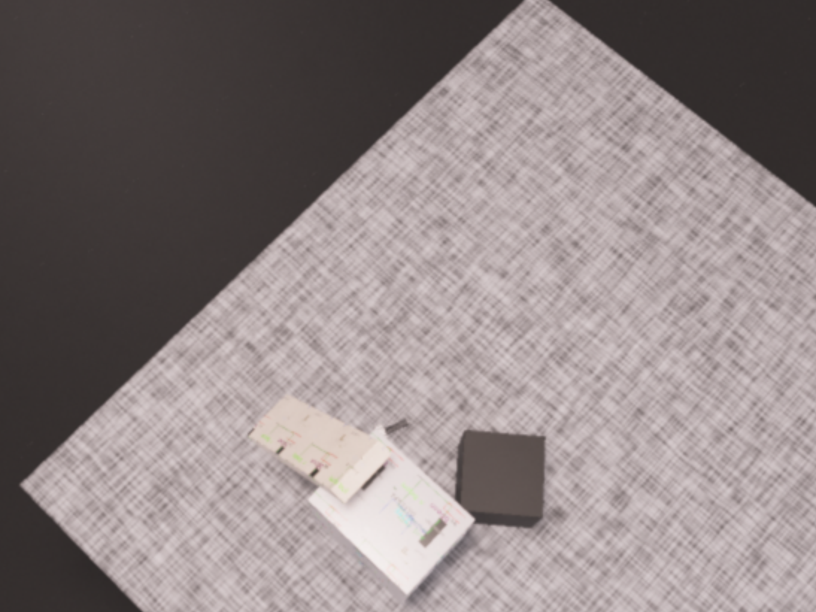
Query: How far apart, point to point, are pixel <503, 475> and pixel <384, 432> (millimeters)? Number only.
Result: 95
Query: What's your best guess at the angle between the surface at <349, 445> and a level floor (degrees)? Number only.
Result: 54
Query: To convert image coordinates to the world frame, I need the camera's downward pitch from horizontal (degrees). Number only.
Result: 71
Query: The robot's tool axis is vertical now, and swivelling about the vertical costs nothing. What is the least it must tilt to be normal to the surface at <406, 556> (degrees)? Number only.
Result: 0
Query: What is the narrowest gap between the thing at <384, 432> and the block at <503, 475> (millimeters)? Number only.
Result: 37
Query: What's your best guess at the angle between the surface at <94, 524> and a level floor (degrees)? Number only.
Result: 0
